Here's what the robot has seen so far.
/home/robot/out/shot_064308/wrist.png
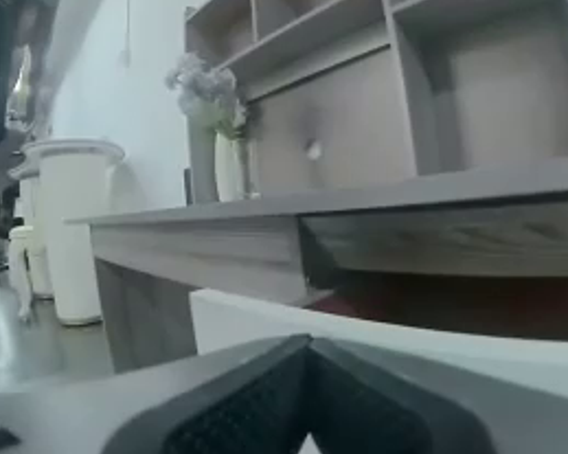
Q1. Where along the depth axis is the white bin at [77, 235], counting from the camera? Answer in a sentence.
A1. From the lens, the white bin at [77, 235] is about 129.5 cm away.

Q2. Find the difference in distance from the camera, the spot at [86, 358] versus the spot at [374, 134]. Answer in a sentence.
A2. Depth-wise, the spot at [86, 358] exceeds the spot at [374, 134] by 35.4 cm.

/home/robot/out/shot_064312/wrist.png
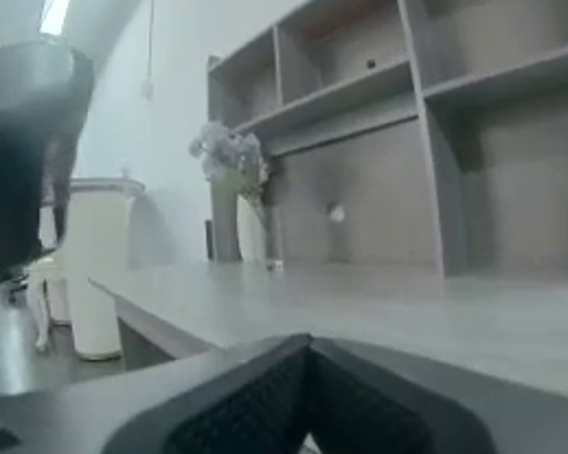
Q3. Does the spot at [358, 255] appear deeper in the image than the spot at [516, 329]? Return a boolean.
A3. true

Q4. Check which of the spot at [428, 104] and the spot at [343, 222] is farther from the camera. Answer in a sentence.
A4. Of the pair the spot at [428, 104] and the spot at [343, 222], the one farther out is the spot at [343, 222].

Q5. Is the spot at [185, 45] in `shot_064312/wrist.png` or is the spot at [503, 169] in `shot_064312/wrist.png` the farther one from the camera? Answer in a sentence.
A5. Given the spot at [185, 45] in `shot_064312/wrist.png` and the spot at [503, 169] in `shot_064312/wrist.png`, the farther one from the lens is the spot at [185, 45] in `shot_064312/wrist.png`.

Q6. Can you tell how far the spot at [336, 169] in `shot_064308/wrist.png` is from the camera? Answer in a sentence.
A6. The distance between the lens and the spot at [336, 169] in `shot_064308/wrist.png` is 71.7 cm.

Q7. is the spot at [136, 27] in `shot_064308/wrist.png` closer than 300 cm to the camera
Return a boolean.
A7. true

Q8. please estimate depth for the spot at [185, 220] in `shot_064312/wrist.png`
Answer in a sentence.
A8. The camera is separated from the spot at [185, 220] in `shot_064312/wrist.png` by 145.8 cm.

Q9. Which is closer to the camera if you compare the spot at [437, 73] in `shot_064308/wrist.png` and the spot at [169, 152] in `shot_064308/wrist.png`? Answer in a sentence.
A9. The nearer to the camera, of the spot at [437, 73] in `shot_064308/wrist.png` and the spot at [169, 152] in `shot_064308/wrist.png`, is the spot at [437, 73] in `shot_064308/wrist.png`.

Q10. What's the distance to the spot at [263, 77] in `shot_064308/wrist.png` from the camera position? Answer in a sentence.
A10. The spot at [263, 77] in `shot_064308/wrist.png` is at a depth of 79.3 cm.

